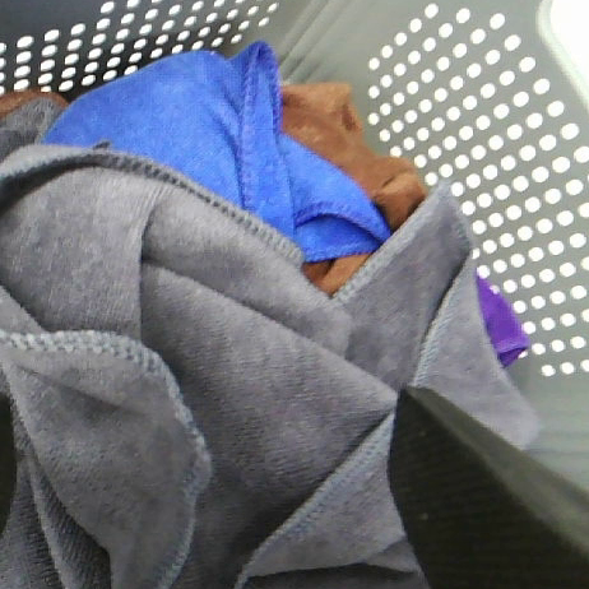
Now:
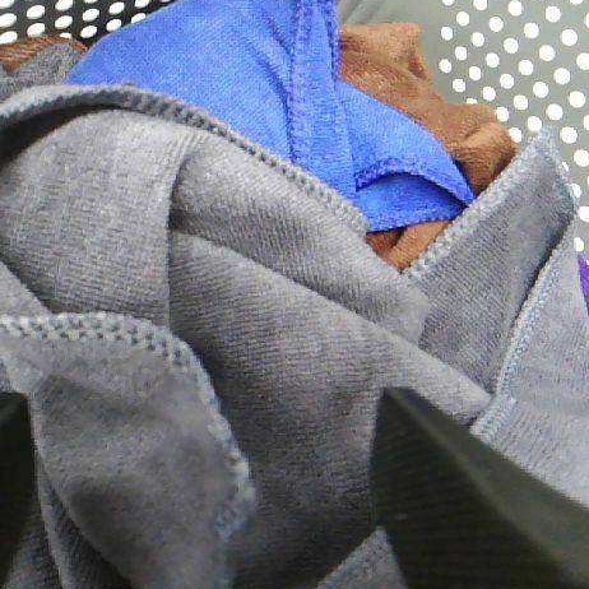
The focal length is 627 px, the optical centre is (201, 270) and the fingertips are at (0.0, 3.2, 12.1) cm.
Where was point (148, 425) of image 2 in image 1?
[125, 419]
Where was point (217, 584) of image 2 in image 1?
[182, 534]
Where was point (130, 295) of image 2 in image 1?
[109, 316]
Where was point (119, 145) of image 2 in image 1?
[100, 197]
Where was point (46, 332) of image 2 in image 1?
[47, 346]
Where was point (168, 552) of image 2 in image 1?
[141, 520]
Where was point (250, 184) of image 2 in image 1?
[206, 227]
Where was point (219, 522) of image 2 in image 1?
[184, 483]
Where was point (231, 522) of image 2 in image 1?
[193, 482]
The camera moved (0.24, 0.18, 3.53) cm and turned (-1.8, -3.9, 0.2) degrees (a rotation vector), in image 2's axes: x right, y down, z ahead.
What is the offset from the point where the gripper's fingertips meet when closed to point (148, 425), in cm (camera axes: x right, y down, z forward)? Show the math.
Match in image 1: (125, 419)
Lens distortion: small
Without the rotation = (125, 419) rotated by (1.8, 3.9, -0.2) degrees = (169, 398)
Parallax in y = 398 - 425 = -27 px
Pixels from centre = 398 - 270 = 128 px
Depth = (focal length * move down - pixels from centre * move ahead) / parallax = (627 * 0.18 - 128 * 3.53) / (-27) = (112.86 - 451.84) / (-27) = -338.98 / (-27) = 12.6 cm
Right of the camera = (x - centre x) * depth / focal length = (148 - 201) * 12.6 / 627 = -1.1 cm
Down from the camera = (y - centre y) * depth / focal length = (425 - 270) * 12.6 / 627 = 3.1 cm
Offset = (right, down, depth) - fingertips = (-1.1, 3.1, 12.6) - (0.0, 3.2, 12.1) = (-1.1, -0.1, 0.5) cm
Between the fingers? maybe
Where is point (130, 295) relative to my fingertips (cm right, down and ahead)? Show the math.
Match in image 1: (109, 316)
Lens distortion: small
Without the rotation = (109, 316) rotated by (1.8, 3.9, -0.2) degrees = (152, 296)
Parallax in x = 152 - 130 = 22 px
Pixels from centre = 152 - 201 = -49 px
Depth = (focal length * move right - pixels from centre * move ahead) / parallax = (627 * 0.24 - (-49) * 3.53) / 22 = (150.48 - (-172.97)) / 22 = 323.45 / 22 = 14.7 cm
Right of the camera = (x - centre x) * depth / focal length = (130 - 201) * 14.7 / 627 = -1.7 cm
Down from the camera = (y - centre y) * depth / focal length = (295 - 270) * 14.7 / 627 = 0.6 cm
Offset = (right, down, depth) - fingertips = (-1.7, 0.6, 14.7) - (0.0, 3.2, 12.1) = (-1.7, -2.6, 2.6) cm
Between the fingers? no
